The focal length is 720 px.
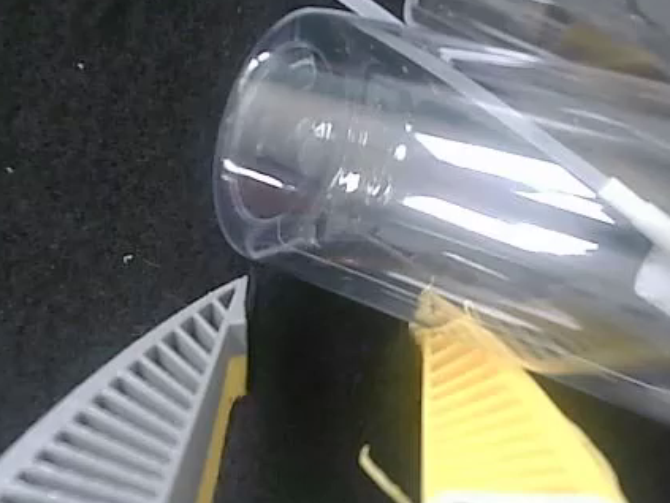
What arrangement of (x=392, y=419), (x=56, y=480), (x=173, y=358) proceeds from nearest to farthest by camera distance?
(x=56, y=480) < (x=173, y=358) < (x=392, y=419)

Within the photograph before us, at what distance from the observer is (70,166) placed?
139 millimetres

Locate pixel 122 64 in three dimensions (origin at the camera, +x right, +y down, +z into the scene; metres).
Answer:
(-0.042, -0.037, 0.139)

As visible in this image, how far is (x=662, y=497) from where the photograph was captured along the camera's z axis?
0.414 feet

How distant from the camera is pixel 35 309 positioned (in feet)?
0.456

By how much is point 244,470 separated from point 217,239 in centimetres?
4.3

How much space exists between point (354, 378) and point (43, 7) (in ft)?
0.311

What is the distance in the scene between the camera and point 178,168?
13.8 centimetres

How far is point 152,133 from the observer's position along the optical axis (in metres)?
0.138

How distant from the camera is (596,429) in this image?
12.7cm

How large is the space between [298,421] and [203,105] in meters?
0.063

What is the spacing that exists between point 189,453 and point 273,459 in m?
0.047

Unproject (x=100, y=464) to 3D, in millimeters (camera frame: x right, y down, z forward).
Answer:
(-28, 25, 89)

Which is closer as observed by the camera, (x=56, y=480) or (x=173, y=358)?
(x=56, y=480)

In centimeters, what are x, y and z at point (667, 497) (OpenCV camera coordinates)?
(5.6, 4.1, 12.6)

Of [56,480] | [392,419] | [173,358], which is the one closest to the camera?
[56,480]

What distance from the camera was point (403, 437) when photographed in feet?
0.448

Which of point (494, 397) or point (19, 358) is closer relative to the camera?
point (494, 397)

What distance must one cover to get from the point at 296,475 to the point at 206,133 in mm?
67

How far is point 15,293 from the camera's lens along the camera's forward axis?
0.139 m

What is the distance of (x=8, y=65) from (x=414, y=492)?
0.371ft

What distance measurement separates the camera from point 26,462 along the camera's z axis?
3.42 inches
